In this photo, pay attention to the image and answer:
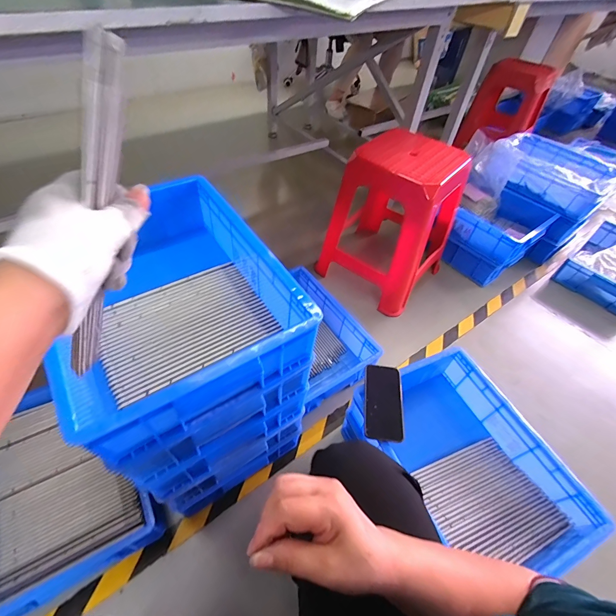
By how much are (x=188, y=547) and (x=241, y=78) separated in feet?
8.200

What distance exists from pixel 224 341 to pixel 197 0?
0.632 m

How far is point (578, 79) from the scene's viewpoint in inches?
76.79

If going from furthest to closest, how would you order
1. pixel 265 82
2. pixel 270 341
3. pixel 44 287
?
1. pixel 265 82
2. pixel 270 341
3. pixel 44 287

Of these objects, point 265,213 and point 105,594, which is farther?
point 265,213

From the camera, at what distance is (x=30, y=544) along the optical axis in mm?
608

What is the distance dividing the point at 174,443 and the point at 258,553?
21.3 cm

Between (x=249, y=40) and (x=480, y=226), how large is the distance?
2.864 feet

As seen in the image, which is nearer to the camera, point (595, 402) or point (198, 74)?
point (595, 402)

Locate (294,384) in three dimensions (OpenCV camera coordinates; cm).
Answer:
(-2.3, 13.0, 55.5)

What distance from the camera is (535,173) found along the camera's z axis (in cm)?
118.6

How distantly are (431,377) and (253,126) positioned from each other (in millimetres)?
1686

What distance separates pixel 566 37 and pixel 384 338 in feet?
6.170

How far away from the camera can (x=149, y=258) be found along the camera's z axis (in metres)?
0.630

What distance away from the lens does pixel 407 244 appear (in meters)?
0.997

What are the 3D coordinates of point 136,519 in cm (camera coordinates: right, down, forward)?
(-34.5, 42.5, 64.7)

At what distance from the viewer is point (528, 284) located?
1.289 m

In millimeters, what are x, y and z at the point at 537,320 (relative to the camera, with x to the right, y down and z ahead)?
(781, 43, 1137)

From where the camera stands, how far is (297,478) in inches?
11.90

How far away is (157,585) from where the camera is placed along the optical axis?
62.9 cm

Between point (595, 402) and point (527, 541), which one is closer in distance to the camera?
point (527, 541)

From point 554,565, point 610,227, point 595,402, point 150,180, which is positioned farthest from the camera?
point 150,180

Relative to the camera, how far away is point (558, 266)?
1272mm
